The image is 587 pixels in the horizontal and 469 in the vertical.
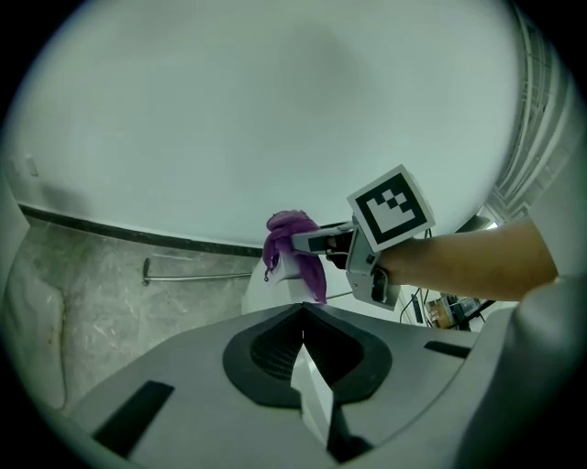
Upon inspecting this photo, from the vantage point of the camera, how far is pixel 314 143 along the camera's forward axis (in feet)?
1.303

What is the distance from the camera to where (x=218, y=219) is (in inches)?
21.04

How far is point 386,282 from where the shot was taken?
14.9 centimetres

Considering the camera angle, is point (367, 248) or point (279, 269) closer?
point (367, 248)

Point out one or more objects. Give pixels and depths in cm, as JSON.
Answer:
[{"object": "cloth", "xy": [286, 240], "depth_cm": 24.4}]

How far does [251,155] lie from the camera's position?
0.380 meters

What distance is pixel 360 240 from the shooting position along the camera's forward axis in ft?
0.459

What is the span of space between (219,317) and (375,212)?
0.688 metres

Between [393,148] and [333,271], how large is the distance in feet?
1.854

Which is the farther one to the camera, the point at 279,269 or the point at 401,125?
the point at 401,125

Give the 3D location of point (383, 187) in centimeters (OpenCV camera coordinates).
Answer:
(8.0, -4.4, 11.5)

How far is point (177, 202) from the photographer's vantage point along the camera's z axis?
41.3 cm

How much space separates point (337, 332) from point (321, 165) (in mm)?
508

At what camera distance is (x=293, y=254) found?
0.244 meters

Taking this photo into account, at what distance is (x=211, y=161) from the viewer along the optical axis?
1.161ft

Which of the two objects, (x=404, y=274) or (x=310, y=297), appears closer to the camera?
(x=404, y=274)

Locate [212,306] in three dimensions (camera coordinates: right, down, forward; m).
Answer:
(-0.382, 0.321, 0.521)

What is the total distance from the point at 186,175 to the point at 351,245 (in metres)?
0.506
